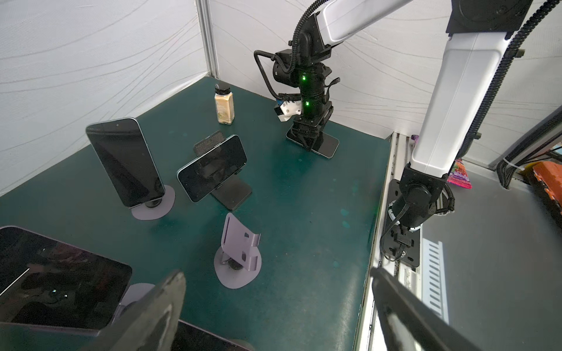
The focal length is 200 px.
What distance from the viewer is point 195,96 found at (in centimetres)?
69.5

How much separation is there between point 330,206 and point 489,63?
1.059 ft

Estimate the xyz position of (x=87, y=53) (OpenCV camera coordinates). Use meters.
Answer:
(-0.445, -0.250, 0.457)

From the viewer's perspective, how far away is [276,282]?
348mm

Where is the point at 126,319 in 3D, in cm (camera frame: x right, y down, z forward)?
(-4.9, 4.6, 6.4)

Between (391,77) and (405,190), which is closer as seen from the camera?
(405,190)

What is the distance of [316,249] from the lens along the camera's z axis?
0.390 meters

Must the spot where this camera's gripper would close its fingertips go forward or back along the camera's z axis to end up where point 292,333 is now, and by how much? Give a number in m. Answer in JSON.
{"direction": "forward", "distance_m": 0.211}

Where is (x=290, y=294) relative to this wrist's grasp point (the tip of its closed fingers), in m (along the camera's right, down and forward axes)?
(0.023, 0.152, 0.245)

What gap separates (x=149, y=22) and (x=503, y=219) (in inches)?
40.29

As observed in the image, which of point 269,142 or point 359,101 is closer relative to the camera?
point 269,142

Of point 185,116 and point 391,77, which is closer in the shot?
point 391,77

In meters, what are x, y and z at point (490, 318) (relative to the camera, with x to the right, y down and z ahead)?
(0.364, 0.241, 0.334)

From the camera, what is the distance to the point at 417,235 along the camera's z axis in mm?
415

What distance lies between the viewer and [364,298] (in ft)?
1.136

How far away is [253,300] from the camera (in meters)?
0.329

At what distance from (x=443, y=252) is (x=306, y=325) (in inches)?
12.49

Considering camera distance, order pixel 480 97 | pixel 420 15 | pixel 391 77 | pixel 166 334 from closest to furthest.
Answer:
pixel 166 334
pixel 480 97
pixel 420 15
pixel 391 77

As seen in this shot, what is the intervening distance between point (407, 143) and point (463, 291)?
1.282ft

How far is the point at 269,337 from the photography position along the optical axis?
0.985ft

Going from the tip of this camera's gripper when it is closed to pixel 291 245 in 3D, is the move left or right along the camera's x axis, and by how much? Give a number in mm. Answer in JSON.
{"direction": "right", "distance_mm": 29}

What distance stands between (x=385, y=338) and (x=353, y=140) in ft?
1.877

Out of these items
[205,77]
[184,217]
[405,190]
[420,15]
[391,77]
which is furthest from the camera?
[205,77]

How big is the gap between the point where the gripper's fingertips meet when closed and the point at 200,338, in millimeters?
177

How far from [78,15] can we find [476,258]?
0.962m

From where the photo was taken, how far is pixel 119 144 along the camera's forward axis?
1.053 feet

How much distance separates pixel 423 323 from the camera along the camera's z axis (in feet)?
0.210
